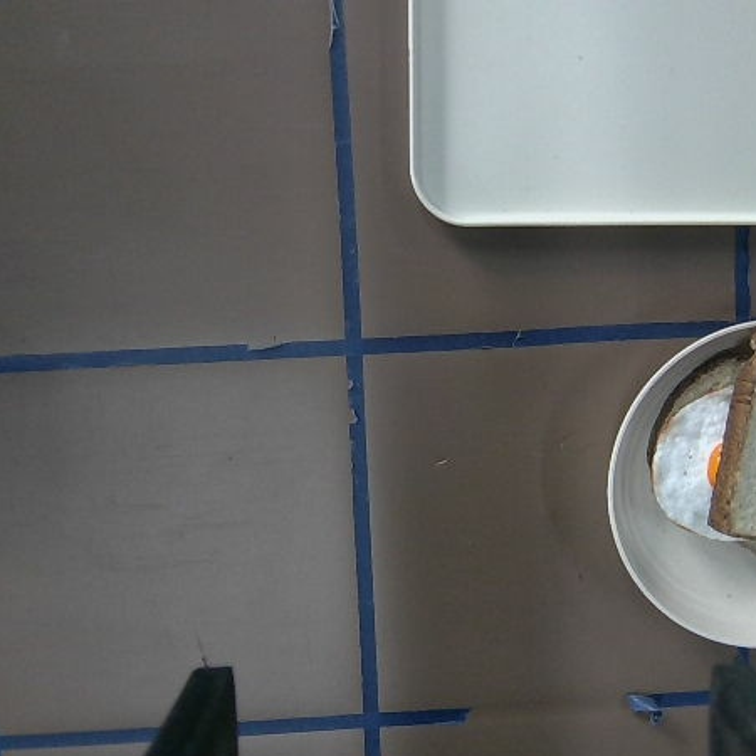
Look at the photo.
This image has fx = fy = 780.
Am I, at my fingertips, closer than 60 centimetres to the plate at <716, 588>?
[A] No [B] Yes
[B] Yes
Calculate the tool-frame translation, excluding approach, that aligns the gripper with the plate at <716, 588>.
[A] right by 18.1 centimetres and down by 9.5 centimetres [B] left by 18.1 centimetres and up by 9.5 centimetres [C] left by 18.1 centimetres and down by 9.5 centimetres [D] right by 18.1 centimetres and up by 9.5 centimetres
[A] right by 18.1 centimetres and down by 9.5 centimetres
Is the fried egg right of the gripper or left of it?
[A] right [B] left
[A] right
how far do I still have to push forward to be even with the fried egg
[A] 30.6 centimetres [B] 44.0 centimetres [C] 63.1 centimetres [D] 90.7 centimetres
[A] 30.6 centimetres
